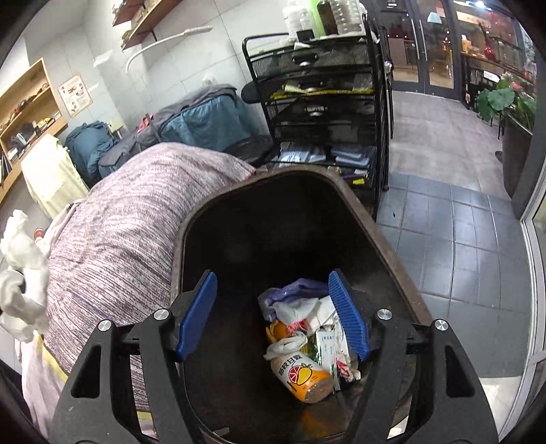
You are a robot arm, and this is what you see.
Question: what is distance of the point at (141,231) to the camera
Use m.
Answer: about 0.205 m

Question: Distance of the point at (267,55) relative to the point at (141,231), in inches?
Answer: about 21.7 in

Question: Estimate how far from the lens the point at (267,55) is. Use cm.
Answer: about 45.3 cm

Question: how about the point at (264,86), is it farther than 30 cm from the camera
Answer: yes

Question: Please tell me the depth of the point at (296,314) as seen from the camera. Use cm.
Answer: about 36.7 cm

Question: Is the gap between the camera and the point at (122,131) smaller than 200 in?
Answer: yes

